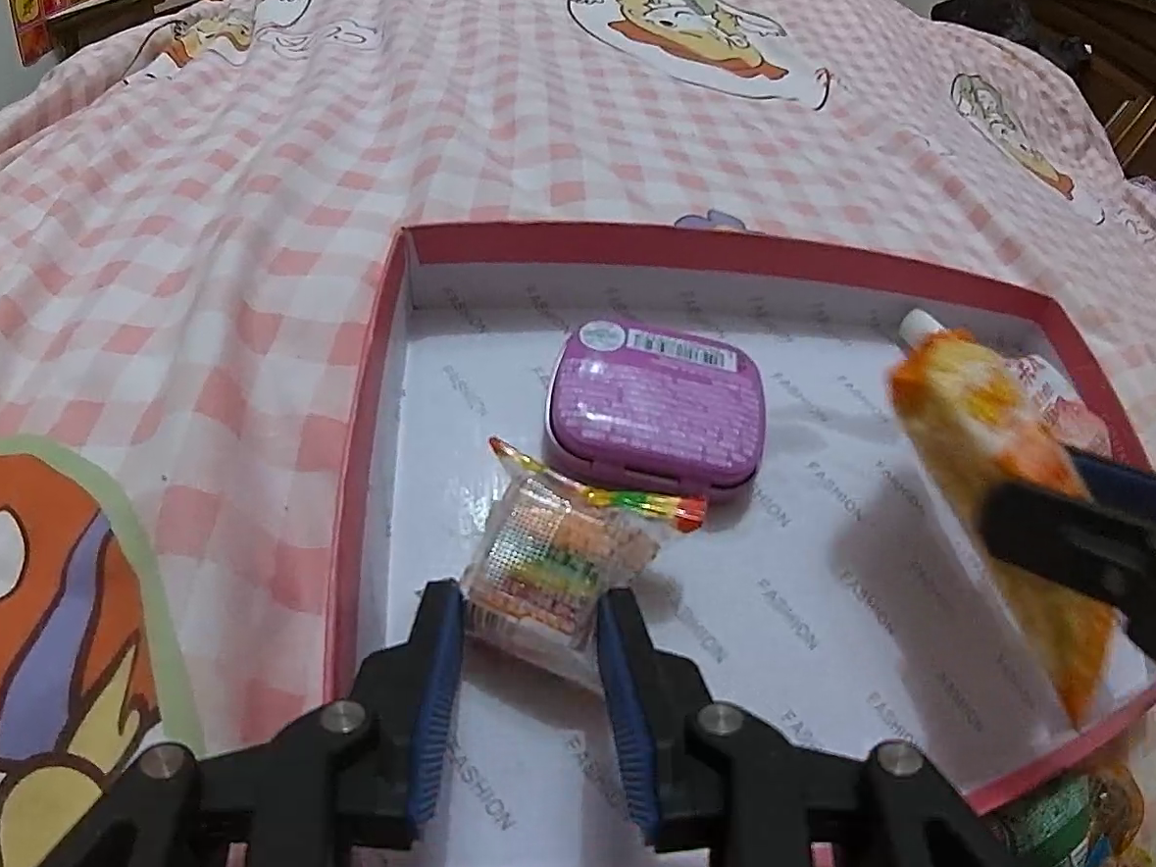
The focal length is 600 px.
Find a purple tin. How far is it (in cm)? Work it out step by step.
Position in the image: (652, 403)
Edges: (548, 395), (764, 428)
Apparent span = √((764 - 548)² + (428 - 395)²) = 219 px
Physical span ≈ 5.7 cm
Distance from the camera = focal length × physical span / apparent span = 600 × 5.7 / 219 = 15.6 cm
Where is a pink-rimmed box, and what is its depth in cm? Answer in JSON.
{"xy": [368, 408], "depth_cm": 13.5}
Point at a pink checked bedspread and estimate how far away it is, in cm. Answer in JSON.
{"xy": [451, 104], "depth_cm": 30.2}
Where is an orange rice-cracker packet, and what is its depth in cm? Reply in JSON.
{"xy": [1000, 467], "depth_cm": 10.1}
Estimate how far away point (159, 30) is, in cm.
45.0
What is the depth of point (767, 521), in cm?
15.1
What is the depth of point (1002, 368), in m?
0.12
